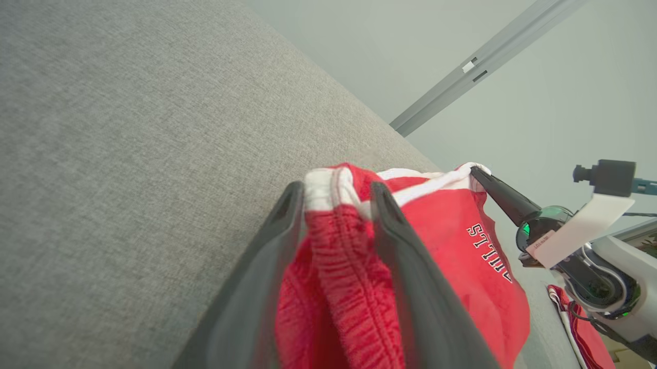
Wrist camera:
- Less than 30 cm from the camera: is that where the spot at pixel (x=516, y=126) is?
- No
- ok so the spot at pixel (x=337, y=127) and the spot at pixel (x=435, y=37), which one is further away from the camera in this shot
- The spot at pixel (x=435, y=37)
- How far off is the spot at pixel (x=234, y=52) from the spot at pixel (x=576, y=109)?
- About 84.0 cm
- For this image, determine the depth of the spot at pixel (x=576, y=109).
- About 62.6 cm
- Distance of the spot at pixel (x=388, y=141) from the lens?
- About 31.7 cm
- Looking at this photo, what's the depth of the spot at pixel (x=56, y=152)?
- About 9.5 cm
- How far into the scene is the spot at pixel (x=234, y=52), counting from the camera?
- About 20.5 cm
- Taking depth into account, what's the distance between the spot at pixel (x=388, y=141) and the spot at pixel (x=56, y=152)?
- About 29.1 cm
